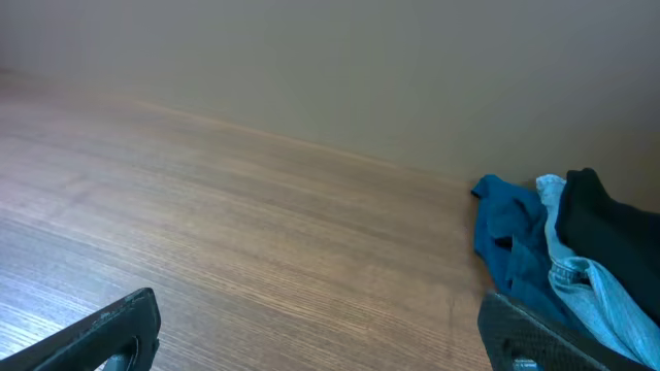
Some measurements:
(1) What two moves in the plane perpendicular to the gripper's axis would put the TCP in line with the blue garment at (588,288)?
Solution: right by 0.231 m, then down by 0.134 m
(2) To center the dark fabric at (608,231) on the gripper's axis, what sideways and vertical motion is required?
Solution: right by 0.322 m, then down by 0.136 m
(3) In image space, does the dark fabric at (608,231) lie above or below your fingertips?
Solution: above
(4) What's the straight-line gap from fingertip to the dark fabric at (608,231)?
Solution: ~0.432 m
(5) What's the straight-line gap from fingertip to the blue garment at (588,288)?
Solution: ~0.311 m
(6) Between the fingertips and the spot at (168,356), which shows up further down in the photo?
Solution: the spot at (168,356)
